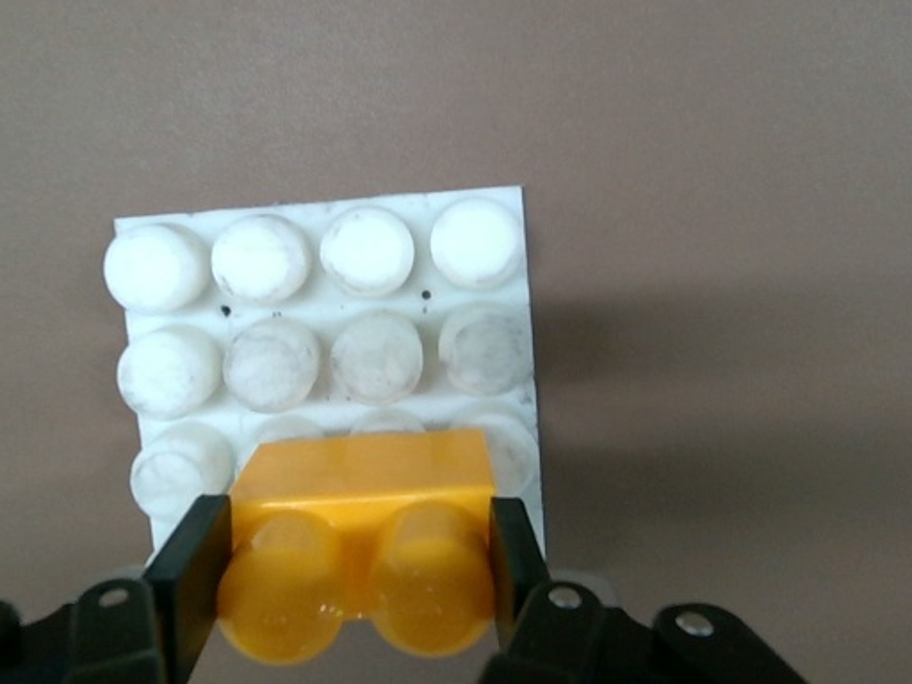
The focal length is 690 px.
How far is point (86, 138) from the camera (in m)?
0.218
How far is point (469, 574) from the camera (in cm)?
13.8
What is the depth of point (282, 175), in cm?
21.8
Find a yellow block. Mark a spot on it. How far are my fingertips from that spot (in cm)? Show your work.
Where the fingertips would meet: pixel (359, 530), depth ≈ 16.4 cm
Yellow block: pixel (355, 528), depth ≈ 15.0 cm
Ahead = object depth - fingertip depth = 15.0 - 16.4 = -1.4 cm
Right of the fingertips ≈ 0.0 cm
Down from the fingertips ≈ -0.6 cm
Straight-line distance = sqrt(ahead^2 + right^2 + down^2) = sqrt((-1.4)^2 + 0.0^2 + (-0.6)^2) = 1.5 cm
